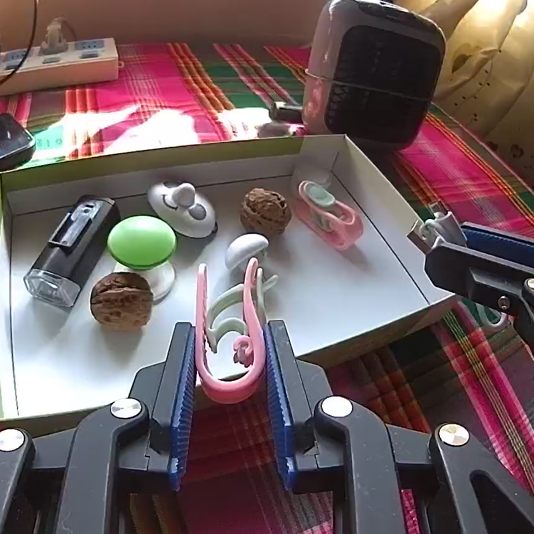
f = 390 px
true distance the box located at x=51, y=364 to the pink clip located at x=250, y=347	4 inches
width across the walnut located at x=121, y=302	1 inch
